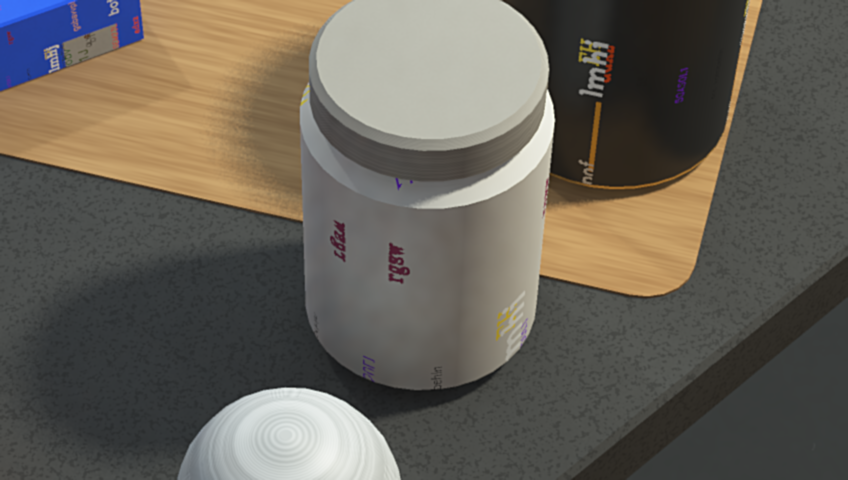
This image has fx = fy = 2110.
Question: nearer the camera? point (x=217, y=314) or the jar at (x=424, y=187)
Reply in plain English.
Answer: I'd say the jar at (x=424, y=187).

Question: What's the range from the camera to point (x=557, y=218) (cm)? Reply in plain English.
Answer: Close to 62.8 cm.

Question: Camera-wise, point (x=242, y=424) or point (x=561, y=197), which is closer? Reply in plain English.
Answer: Looks like point (x=242, y=424).

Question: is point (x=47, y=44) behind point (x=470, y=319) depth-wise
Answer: Yes

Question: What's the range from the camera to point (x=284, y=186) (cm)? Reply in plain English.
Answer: Somewhere near 63.4 cm.

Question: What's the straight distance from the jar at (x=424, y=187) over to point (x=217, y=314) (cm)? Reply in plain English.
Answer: 10.6 cm or so.

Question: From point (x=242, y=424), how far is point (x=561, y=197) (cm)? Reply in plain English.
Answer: Just about 16.0 cm.

